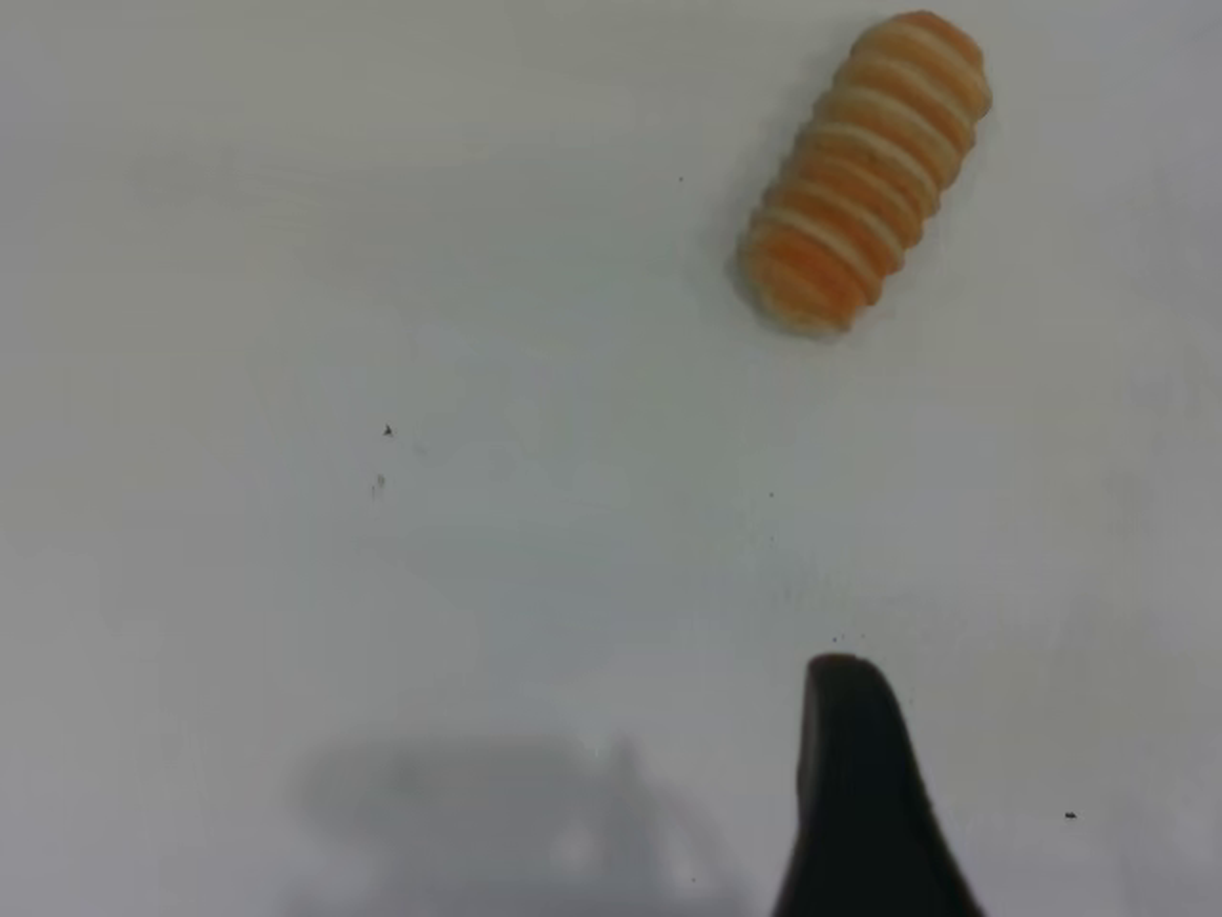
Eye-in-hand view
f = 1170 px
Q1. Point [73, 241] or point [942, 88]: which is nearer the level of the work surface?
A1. Point [73, 241]

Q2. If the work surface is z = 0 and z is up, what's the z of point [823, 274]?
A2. ~1.4 inches

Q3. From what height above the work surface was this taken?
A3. ~17.9 inches

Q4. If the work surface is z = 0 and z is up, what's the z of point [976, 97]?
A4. ~1.0 inches

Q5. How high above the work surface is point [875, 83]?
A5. ~1.4 inches

